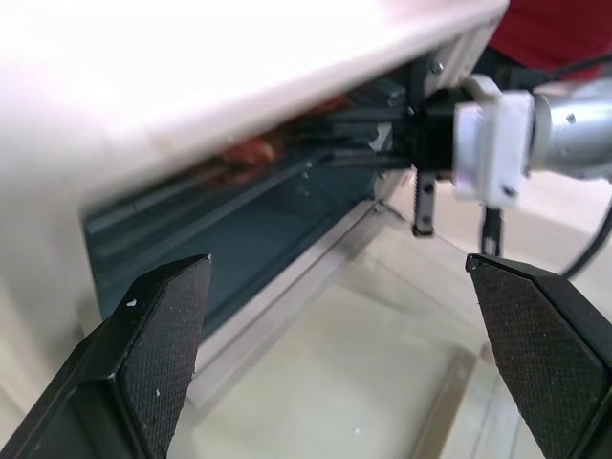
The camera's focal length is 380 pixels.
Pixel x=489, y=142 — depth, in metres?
0.156 m.

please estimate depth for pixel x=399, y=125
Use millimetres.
214 mm.

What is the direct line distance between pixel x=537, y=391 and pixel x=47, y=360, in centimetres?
9.7 cm.

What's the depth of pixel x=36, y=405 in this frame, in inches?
2.2 in.

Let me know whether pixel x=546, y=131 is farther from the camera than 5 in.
Yes.

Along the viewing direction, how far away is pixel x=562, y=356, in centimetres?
6.5 cm.

